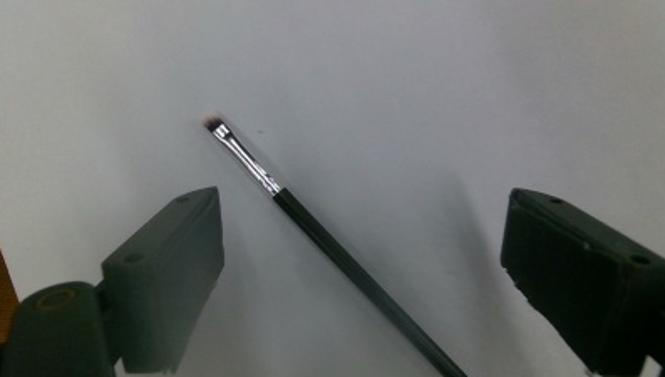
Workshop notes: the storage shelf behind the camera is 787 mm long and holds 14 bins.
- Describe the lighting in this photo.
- Dim and soft, with faint shadows
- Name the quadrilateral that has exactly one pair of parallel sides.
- A trapezoid (trapezium in British English)
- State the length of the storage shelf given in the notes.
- The storage shelf is 787 mm long.
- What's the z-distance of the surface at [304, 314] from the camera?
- ~5.1 in
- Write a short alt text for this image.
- Thin black brush on a pale surface
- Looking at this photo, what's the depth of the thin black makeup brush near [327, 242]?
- ~5.0 in
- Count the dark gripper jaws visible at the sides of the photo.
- Two
